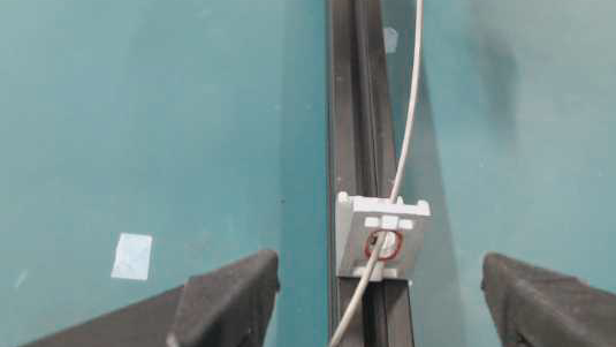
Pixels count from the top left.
1. Work out how far the small pale square sticker at pixel column 134, row 246 is from the camera's viewpoint. (in cm) A rough figure will do.
24 centimetres
2. Depth estimate for the small silver-white rectangular block at pixel column 362, row 217, please. (in cm) A rough figure will do.
18 centimetres
3. will need to grip the small pale square sticker at pixel column 134, row 246, how wide is it
(in cm) A rough figure will do.
1 centimetre
